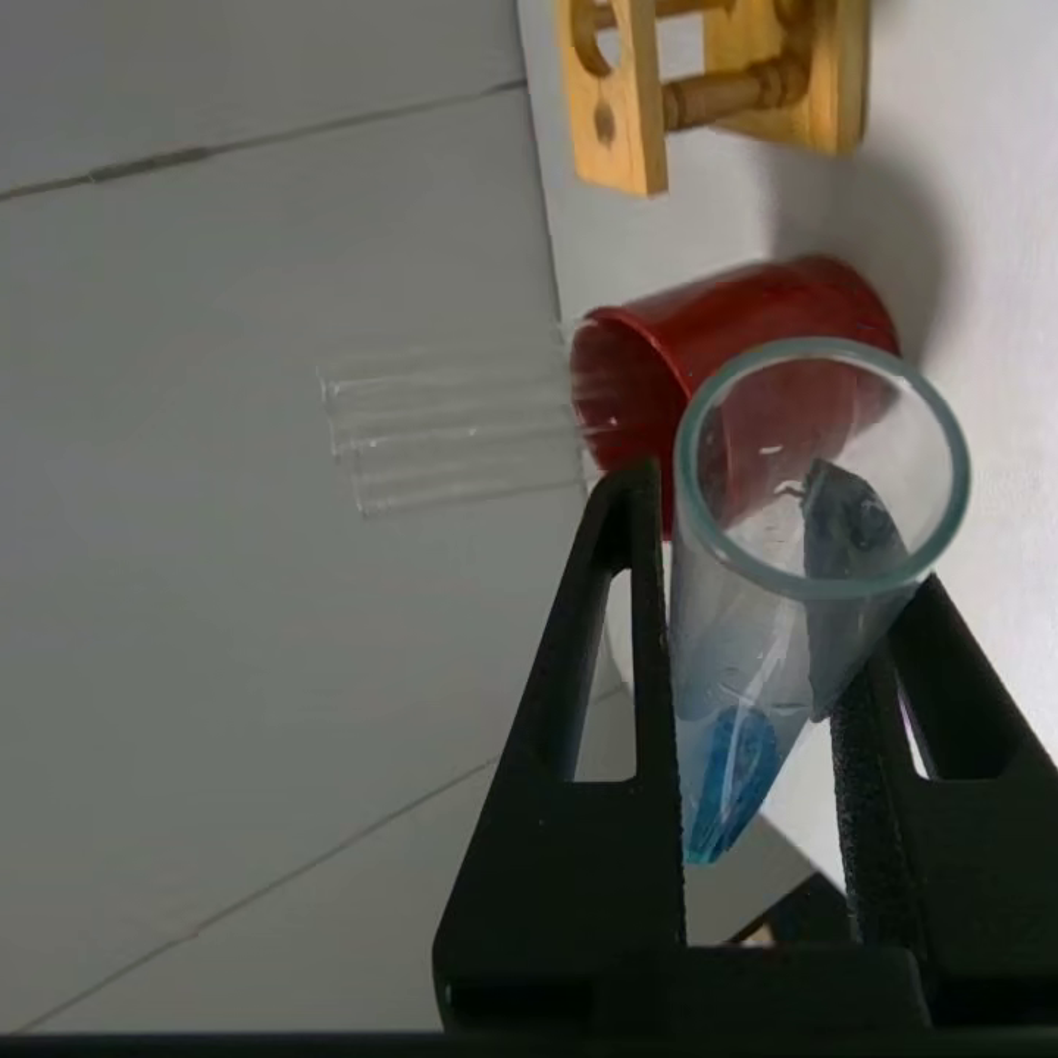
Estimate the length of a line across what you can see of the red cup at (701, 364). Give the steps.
True span ≈ 11.0 cm
Edge pixels: (590, 453), (835, 260)
Span in the image = sqrt((835 - 590)^2 + (453 - 260)^2) = 312 px
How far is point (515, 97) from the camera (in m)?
0.463
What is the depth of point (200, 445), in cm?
44.8
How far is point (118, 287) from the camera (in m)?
0.398
